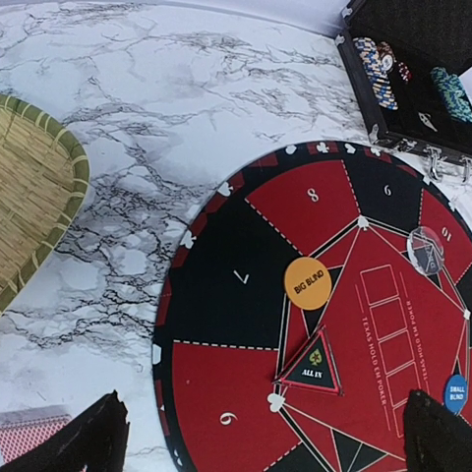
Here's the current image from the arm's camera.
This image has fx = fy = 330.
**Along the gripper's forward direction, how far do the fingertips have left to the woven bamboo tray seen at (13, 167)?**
approximately 16 cm

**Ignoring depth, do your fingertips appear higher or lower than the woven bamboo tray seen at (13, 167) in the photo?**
lower

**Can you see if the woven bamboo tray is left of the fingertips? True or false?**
true

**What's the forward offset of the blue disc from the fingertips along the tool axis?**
approximately 16 cm

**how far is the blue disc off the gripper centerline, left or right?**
24 cm to the right

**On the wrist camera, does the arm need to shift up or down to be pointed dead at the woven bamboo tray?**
up

